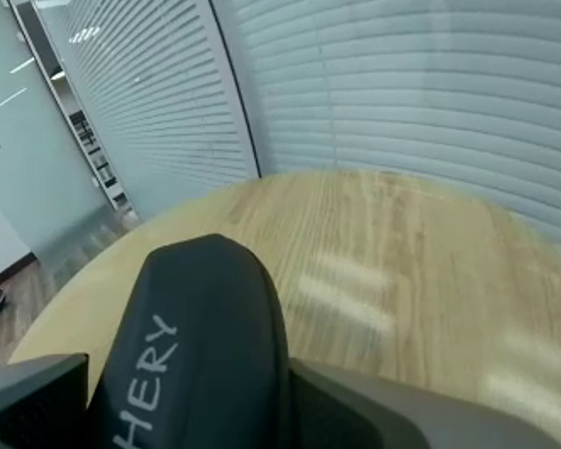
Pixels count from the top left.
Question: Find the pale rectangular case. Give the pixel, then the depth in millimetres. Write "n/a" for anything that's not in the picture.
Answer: n/a

